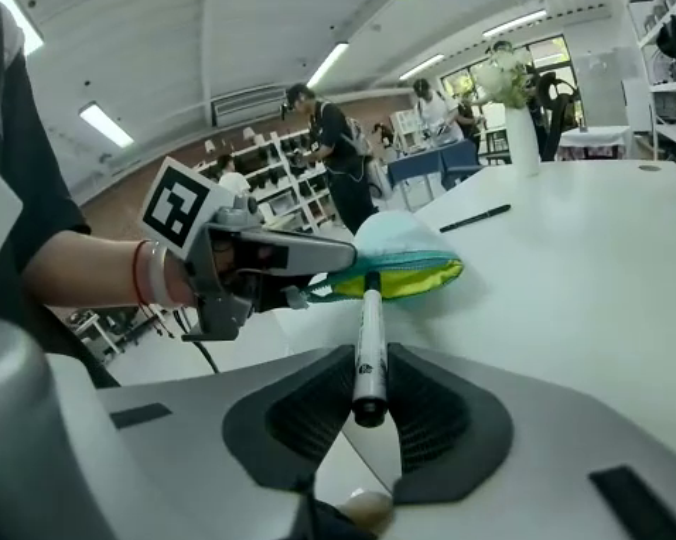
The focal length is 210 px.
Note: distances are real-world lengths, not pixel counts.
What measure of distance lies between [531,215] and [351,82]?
5228 mm

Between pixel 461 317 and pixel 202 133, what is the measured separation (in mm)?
4620

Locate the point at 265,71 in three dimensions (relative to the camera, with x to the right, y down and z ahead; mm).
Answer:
(-1259, -3000, 2467)

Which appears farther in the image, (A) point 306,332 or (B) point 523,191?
(B) point 523,191

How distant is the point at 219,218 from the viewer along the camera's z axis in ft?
0.567

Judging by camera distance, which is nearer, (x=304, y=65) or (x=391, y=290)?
(x=391, y=290)

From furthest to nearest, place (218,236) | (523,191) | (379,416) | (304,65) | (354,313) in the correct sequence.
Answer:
(304,65) > (523,191) > (354,313) > (218,236) > (379,416)

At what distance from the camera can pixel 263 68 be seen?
237.7 centimetres

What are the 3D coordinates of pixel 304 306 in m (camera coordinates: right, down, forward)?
(-0.036, 0.039, 0.235)

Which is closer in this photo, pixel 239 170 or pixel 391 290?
pixel 391 290

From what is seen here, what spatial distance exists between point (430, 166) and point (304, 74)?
3157 mm

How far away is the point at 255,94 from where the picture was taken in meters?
2.811

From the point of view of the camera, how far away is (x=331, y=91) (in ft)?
12.181

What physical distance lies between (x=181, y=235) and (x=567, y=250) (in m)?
0.393

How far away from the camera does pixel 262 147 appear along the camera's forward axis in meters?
3.289

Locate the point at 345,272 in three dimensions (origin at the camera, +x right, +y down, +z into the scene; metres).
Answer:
(0.007, 0.002, 0.204)

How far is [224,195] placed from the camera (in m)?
0.176

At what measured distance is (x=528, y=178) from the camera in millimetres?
367

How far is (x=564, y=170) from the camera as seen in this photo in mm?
315

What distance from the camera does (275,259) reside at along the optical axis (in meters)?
0.181

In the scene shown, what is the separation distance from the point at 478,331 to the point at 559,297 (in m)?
0.087

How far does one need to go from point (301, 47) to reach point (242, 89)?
1216 millimetres

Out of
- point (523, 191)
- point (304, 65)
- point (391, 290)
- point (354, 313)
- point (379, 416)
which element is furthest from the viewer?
point (304, 65)
